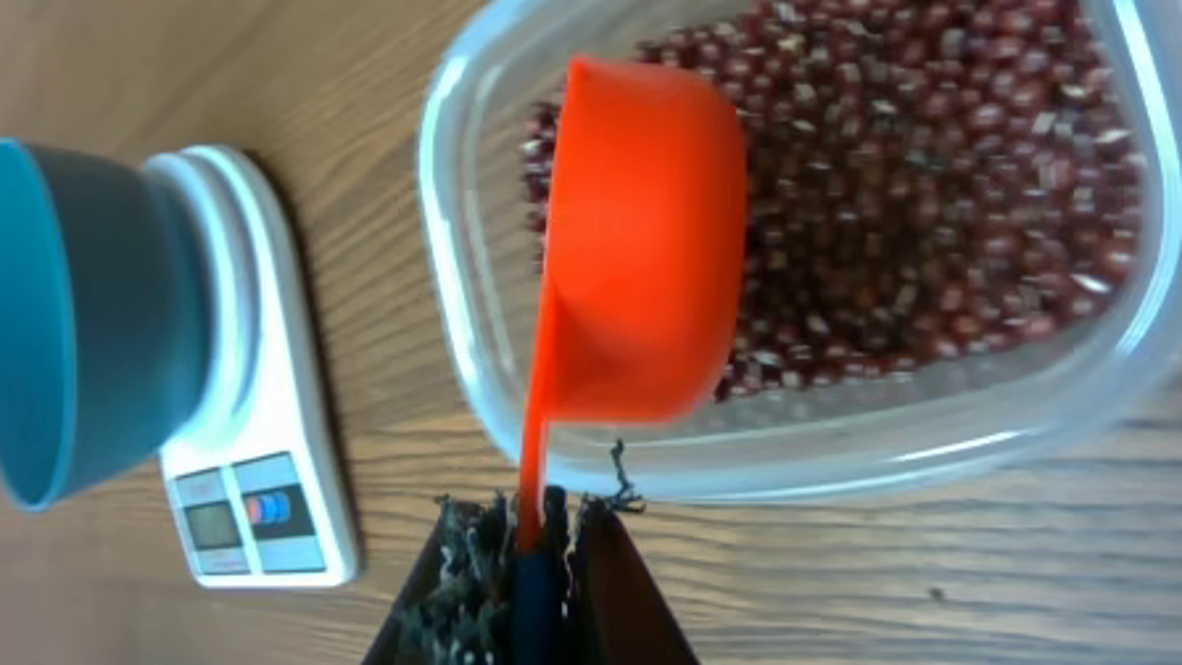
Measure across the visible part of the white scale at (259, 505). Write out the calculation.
Actual span ~ 21.0 cm
Edges: (186, 151), (275, 586)
Apparent span = sqrt((275 - 186)**2 + (586 - 151)**2) = 444 px
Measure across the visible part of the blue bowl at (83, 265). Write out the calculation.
Actual span ~ 13.8 cm
Edges: (72, 153), (102, 479)
Apparent span = sqrt((102 - 72)**2 + (479 - 153)**2) = 327 px
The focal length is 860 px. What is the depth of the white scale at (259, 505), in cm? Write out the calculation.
Distance from the camera = focal length * actual span / apparent span = 860 * 21.0 / 444 = 40.7 cm
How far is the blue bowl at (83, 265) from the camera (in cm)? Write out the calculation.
Distance from the camera = focal length * actual span / apparent span = 860 * 13.8 / 327 = 36.3 cm
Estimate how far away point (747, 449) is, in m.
0.16
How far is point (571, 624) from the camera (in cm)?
7.5
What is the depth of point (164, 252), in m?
0.37
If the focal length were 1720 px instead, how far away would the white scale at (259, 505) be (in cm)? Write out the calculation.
Distance from the camera = focal length * actual span / apparent span = 1720 * 21.0 / 444 = 81.4 cm
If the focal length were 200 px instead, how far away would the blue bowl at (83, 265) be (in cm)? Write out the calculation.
Distance from the camera = focal length * actual span / apparent span = 200 * 13.8 / 327 = 8.4 cm
